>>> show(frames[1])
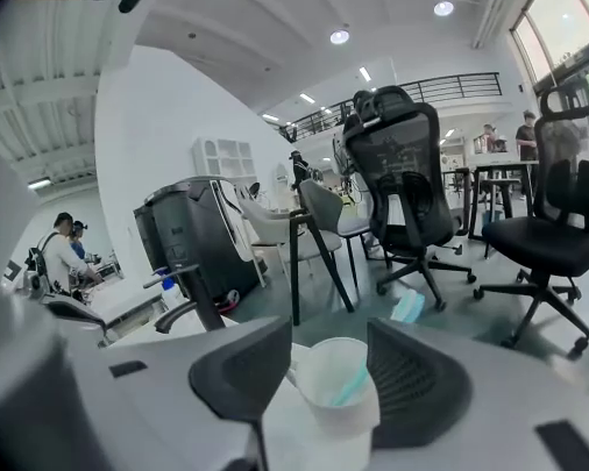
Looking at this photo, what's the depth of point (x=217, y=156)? 253.9 cm
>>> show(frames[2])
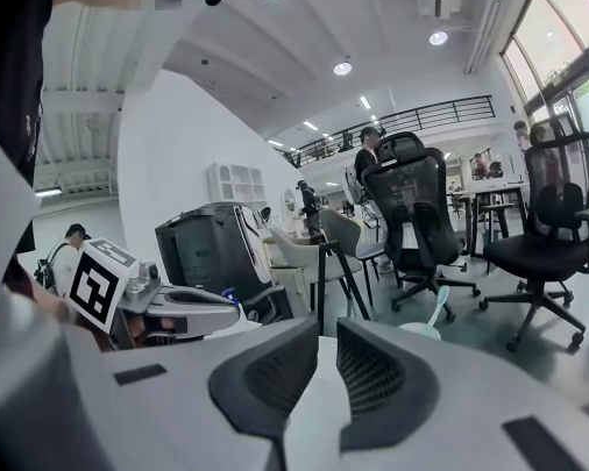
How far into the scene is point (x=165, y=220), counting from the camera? 209.3 cm
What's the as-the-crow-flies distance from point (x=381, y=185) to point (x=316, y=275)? 67.8 cm
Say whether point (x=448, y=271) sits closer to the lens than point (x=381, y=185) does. no
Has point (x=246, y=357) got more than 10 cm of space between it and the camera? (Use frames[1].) no
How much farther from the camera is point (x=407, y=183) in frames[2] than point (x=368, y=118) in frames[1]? 16.5 cm
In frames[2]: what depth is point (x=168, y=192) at 215.5 cm
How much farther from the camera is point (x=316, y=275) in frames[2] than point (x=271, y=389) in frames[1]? 94.7 cm
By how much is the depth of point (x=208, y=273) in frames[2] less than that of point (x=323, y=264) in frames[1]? 44.0 cm
